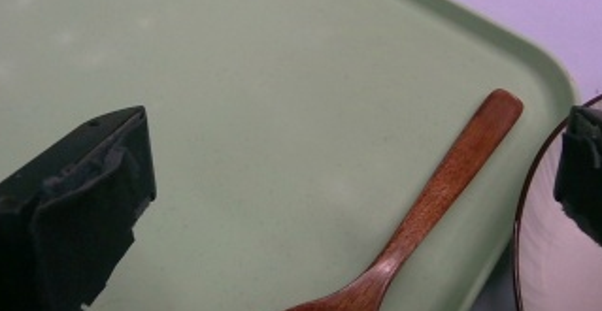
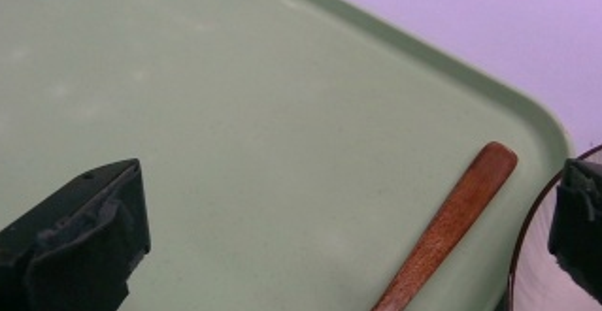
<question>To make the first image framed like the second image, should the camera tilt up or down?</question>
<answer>up</answer>
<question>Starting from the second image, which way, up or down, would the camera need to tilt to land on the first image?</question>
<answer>down</answer>
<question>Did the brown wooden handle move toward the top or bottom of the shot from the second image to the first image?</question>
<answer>top</answer>
